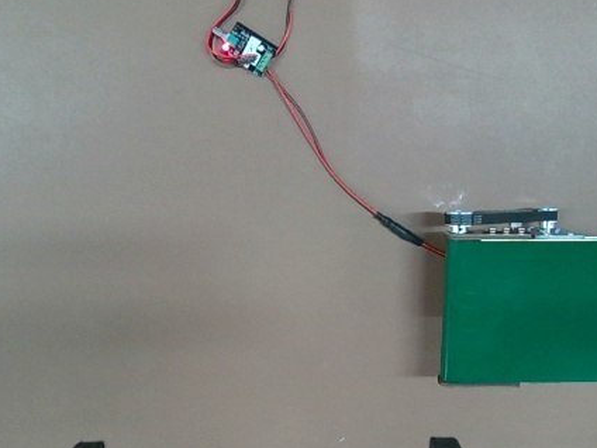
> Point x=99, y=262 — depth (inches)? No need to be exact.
24 inches
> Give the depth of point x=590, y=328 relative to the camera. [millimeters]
537 millimeters
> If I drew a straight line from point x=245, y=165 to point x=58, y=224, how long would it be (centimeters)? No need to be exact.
22 centimeters
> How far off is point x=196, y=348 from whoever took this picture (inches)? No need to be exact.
24 inches
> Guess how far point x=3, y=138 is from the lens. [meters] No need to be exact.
0.59 meters
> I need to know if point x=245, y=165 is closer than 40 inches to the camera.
Yes
